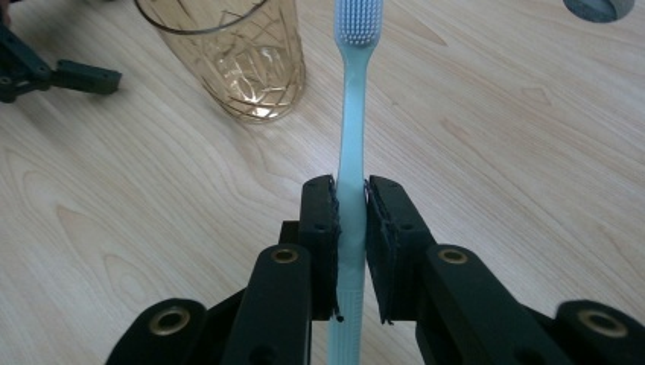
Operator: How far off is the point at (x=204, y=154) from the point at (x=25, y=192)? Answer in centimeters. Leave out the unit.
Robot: 14.0
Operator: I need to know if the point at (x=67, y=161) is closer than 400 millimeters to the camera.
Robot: Yes
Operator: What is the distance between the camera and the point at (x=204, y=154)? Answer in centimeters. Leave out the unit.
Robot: 24.3
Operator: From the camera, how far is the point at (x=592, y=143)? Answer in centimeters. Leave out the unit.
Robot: 21.8
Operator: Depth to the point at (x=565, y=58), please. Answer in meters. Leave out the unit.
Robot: 0.236
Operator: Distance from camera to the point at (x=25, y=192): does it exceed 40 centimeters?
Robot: No
